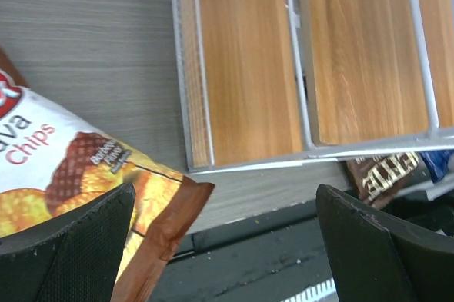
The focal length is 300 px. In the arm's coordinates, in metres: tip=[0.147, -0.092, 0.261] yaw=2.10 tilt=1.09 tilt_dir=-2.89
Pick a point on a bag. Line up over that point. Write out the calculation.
Bag: at (53, 163)
Going straight down, the gripper lands at: (150, 188)
Gap right in the image ≈ -0.082 m
Gap up in the image ≈ 0.020 m
Image right, in the arm's axes = (cos(yaw), sin(yaw)) = (cos(2.10), sin(2.10)) = (-0.505, 0.863)
Image up, in the arm's axes = (-sin(yaw), cos(yaw)) = (-0.863, -0.505)
Move = gap right × image right + gap up × image up = -0.082 × (-0.505, 0.863) + 0.020 × (-0.863, -0.505) = (0.024, -0.081) m
Target = tip + move = (0.147, -0.092) + (0.024, -0.081) = (0.171, -0.173) m
Distance to move = √(0.024² + (-0.081)²) = 0.084 m
Lined up before moving (within 0.02 m)? 0.084 ≥ 0.02, so no
